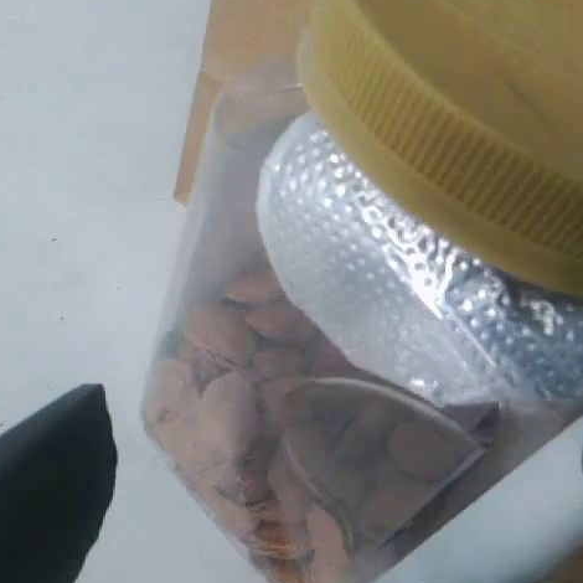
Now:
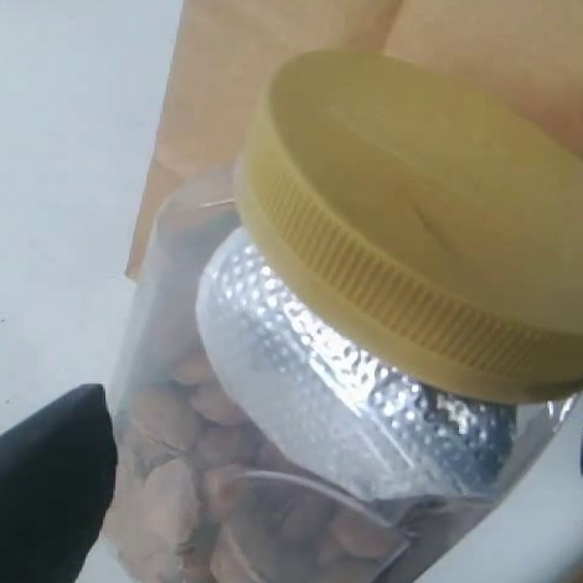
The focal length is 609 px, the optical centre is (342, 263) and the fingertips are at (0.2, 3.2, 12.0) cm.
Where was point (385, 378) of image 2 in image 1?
[464, 273]
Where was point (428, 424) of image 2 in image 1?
[511, 324]
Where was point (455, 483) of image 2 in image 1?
[538, 387]
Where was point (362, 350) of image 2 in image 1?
[441, 240]
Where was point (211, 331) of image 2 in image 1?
[273, 230]
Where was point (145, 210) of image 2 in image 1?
[193, 126]
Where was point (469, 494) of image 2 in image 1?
[552, 400]
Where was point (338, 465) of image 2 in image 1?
[409, 369]
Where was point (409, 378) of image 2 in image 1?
[492, 272]
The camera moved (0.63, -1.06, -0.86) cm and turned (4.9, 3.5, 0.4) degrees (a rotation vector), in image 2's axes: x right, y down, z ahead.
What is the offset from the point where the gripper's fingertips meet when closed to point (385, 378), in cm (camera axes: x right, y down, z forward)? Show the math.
Match in image 1: (464, 273)
Lens distortion: small
Without the rotation = (464, 273) rotated by (-4.9, -3.5, -0.4) degrees = (426, 324)
Shift in y = 324 − 378 = -54 px
Pixels from centre = 324 − 263 = 61 px
Depth = (focal length × move down − pixels from centre × move ahead) ÷ shift = (609 × (-1.06) − 61 × (-0.86)) ÷ (-54) = (-645.54 − (-52.46)) ÷ (-54) = -593.08 ÷ (-54) = 11.0 cm
Right of the camera = (x − centre x) × depth ÷ focal length = (385 − 342) × 11.0 ÷ 609 = 0.8 cm
Down from the camera = (y − centre y) × depth ÷ focal length = (378 − 263) × 11.0 ÷ 609 = 2.1 cm
From the fingertips = (right, down, depth) − fingertips = (0.8, 2.1, 11.0) − (0.2, 3.2, 12.0) = (0.6, -1.1, -1.0) cm
Would the fingertips close on that exact spot? maybe
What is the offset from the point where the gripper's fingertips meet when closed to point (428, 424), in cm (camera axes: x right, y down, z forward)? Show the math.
Match in image 1: (511, 324)
Lens distortion: small
Without the rotation = (511, 324) rotated by (-4.9, -3.5, -0.4) degrees = (474, 375)
Shift in y = 375 − 424 = -49 px
Pixels from centre = 375 − 263 = 112 px
Depth = (focal length × move down − pixels from centre × move ahead) ÷ shift = (609 × (-1.06) − 112 × (-0.86)) ÷ (-49) = (-645.54 − (-96.32)) ÷ (-49) = -549.22 ÷ (-49) = 11.2 cm
Right of the camera = (x − centre x) × depth ÷ focal length = (428 − 342) × 11.2 ÷ 609 = 1.6 cm
Down from the camera = (y − centre y) × depth ÷ focal length = (424 − 263) × 11.2 ÷ 609 = 3.0 cm
From the fingertips = (right, down, depth) − fingertips = (1.6, 3.0, 11.2) − (0.2, 3.2, 12.0) = (1.4, -0.2, -0.8) cm
Would the fingertips close on that exact spot? yes
